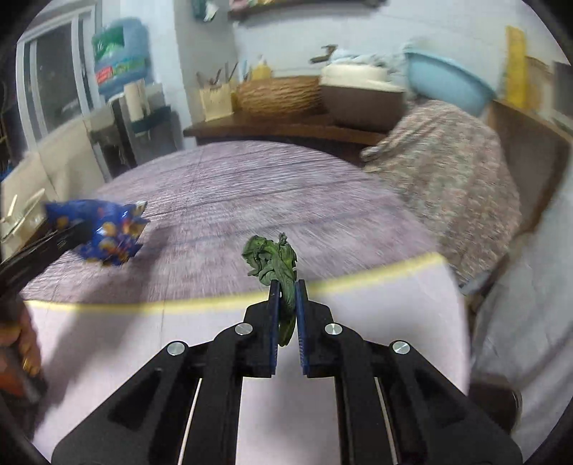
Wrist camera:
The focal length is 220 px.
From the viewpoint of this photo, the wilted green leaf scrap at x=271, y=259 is 0.14 meters away.
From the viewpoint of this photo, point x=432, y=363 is 0.12 meters away.
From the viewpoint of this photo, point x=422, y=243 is 0.21 meters away.
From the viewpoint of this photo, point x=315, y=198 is 0.29 meters away.
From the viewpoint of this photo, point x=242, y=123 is 0.70 meters away.
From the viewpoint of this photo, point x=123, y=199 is 0.36 meters away.
